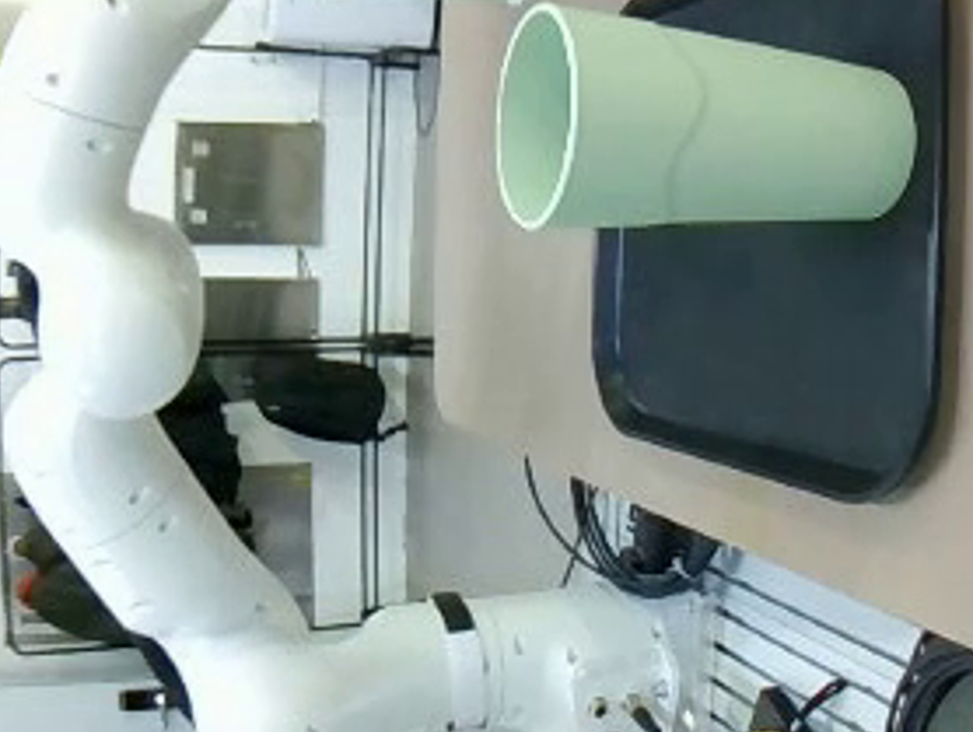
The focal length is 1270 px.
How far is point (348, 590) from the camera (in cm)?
448.2
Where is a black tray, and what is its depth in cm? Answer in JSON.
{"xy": [761, 348], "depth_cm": 63.8}
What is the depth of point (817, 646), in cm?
86.2
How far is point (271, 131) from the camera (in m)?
4.161
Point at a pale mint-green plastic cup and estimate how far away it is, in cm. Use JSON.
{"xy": [635, 124], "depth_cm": 44.8}
